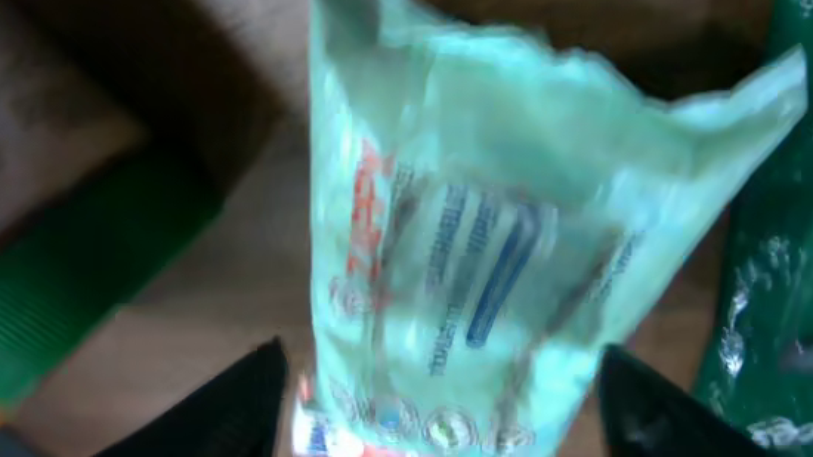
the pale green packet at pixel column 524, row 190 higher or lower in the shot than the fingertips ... Higher.
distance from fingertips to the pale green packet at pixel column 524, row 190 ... 3.9 cm.
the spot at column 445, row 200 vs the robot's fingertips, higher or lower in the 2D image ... Higher.
